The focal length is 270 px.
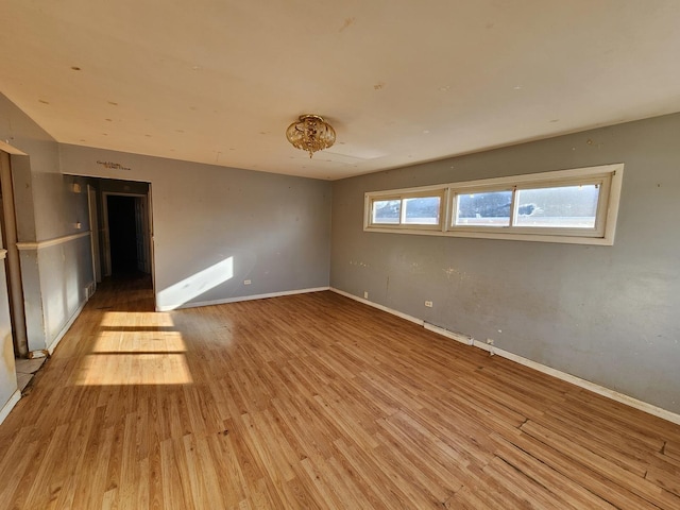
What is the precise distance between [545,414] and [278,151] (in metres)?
3.89

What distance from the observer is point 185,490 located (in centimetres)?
145

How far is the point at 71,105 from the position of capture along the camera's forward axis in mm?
2264

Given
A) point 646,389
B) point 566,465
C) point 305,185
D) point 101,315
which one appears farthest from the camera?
point 305,185

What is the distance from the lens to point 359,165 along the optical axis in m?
4.23

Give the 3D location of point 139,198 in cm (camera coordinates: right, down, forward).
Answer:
(-503, -143, 675)

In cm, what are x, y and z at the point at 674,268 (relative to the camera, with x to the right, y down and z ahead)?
(264, 10, 212)

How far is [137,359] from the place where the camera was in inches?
111

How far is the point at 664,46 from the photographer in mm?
1327

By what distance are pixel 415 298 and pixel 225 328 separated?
2805 millimetres

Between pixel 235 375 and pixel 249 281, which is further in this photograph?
pixel 249 281

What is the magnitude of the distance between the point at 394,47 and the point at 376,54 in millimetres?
108

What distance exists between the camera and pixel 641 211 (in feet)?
7.36

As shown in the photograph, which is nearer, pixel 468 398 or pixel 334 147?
pixel 468 398

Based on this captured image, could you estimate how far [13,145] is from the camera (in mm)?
2285

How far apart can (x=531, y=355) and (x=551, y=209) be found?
156cm

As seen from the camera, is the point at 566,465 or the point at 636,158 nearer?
the point at 566,465

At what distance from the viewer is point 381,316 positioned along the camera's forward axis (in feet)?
14.6

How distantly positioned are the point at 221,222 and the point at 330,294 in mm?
2549

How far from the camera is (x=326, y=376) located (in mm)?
2617

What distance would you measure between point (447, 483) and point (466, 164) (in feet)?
10.7

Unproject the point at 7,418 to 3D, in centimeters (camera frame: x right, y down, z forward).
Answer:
(-236, 116, 191)

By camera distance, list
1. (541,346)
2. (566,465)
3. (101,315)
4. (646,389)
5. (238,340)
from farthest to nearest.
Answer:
(101,315) → (238,340) → (541,346) → (646,389) → (566,465)
